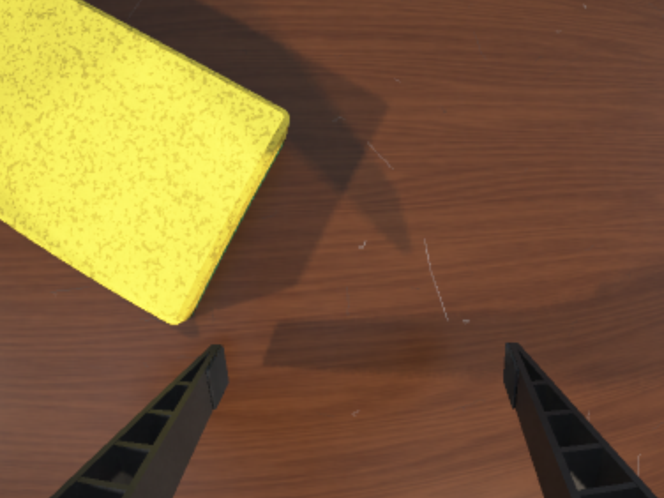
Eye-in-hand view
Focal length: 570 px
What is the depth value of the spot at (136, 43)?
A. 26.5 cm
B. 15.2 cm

B.

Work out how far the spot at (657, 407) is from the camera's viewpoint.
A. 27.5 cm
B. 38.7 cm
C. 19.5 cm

C.

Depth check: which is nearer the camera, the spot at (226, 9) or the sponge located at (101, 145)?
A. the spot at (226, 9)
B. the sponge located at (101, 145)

B.

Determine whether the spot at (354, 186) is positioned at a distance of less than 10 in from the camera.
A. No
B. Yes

B.

